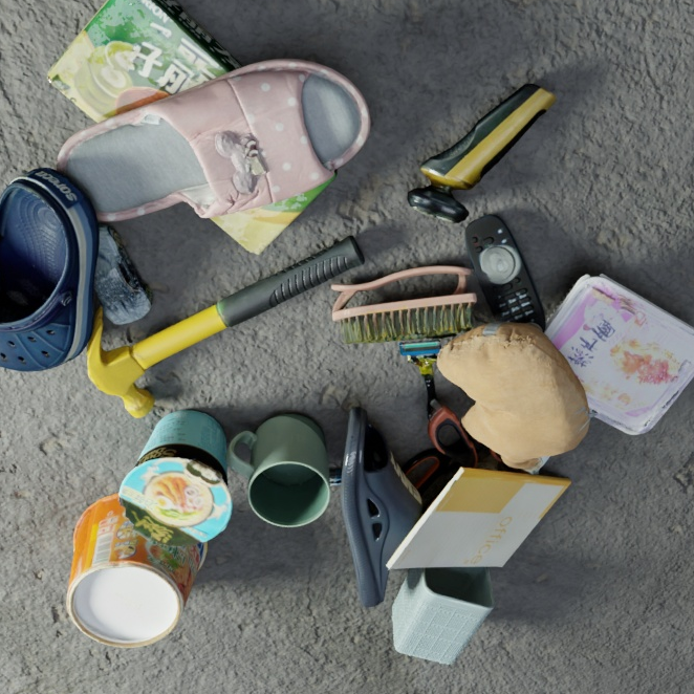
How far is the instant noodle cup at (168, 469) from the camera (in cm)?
100.3
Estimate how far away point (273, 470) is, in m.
0.975
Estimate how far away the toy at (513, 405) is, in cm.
97.9
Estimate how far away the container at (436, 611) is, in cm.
115.2
